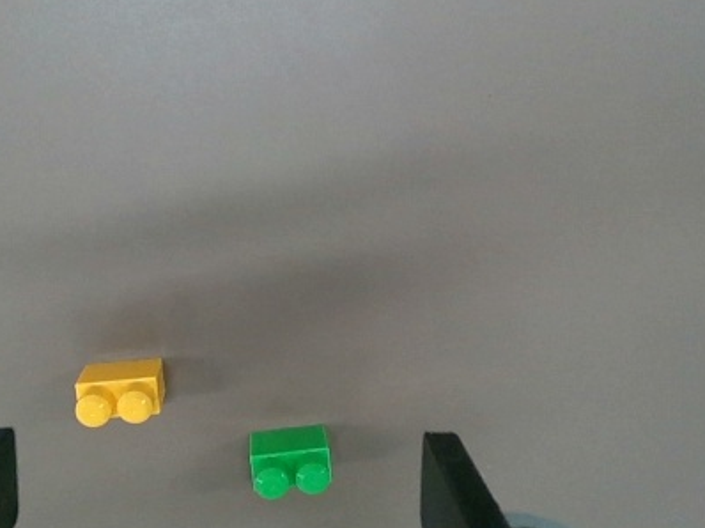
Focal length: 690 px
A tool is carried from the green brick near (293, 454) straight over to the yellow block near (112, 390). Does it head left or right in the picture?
left

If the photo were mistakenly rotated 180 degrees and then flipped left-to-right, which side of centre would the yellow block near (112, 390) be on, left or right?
left

